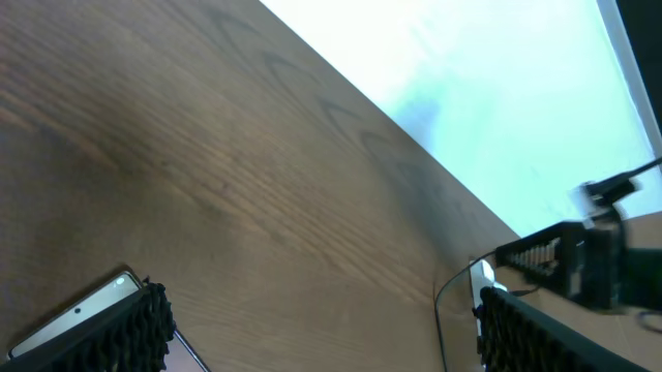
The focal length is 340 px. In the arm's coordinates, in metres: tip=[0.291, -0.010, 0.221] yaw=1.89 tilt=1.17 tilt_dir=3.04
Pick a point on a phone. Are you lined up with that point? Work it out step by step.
Phone: pixel (69, 316)
Going straight down, the gripper lands at: (101, 350)
Offset right in the picture ≈ -0.028 m
Offset up in the picture ≈ 0.019 m
Picture right, in the arm's axes = (cos(yaw), sin(yaw)) = (cos(1.89), sin(1.89)) = (-0.314, 0.949)
Picture up, in the arm's axes = (-sin(yaw), cos(yaw)) = (-0.949, -0.314)
Move = offset right × picture right + offset up × picture up = -0.028 × (-0.314, 0.949) + 0.019 × (-0.949, -0.314) = (-0.009, -0.033) m
Target = tip + move = (0.291, -0.010) + (-0.009, -0.033) = (0.282, -0.043) m
Distance to move = √((-0.009)² + (-0.033)²) = 0.034 m
Lined up (within 0.02 m)? 0.034 ≥ 0.02, so no
